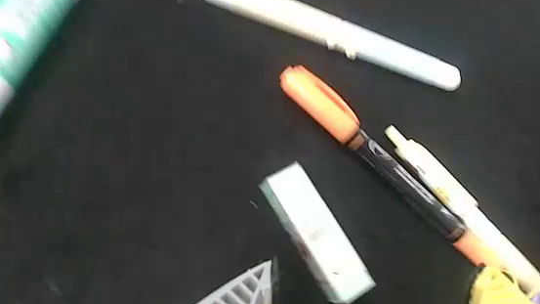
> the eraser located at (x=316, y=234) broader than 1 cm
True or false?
True
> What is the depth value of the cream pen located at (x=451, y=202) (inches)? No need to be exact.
9 in
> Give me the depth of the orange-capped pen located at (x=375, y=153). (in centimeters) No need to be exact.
22 cm
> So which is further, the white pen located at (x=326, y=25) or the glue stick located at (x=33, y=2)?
The white pen
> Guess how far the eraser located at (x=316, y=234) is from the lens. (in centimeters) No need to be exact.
19 cm
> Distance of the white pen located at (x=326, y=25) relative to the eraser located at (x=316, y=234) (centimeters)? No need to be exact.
11 cm
